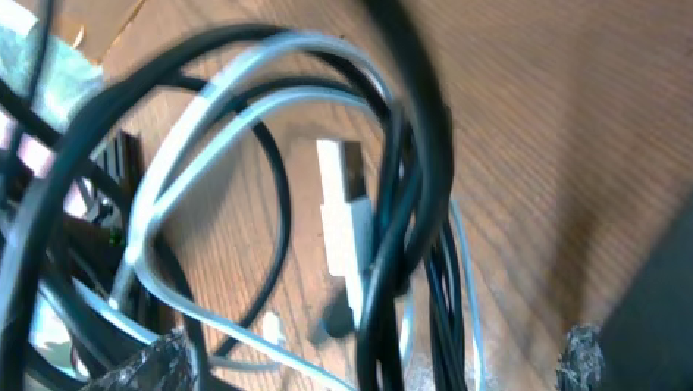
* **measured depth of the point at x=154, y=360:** 8.6 centimetres.
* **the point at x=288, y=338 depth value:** 27.7 centimetres.
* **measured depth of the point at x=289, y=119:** 37.6 centimetres.
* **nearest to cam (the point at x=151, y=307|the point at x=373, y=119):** The point at x=373, y=119.
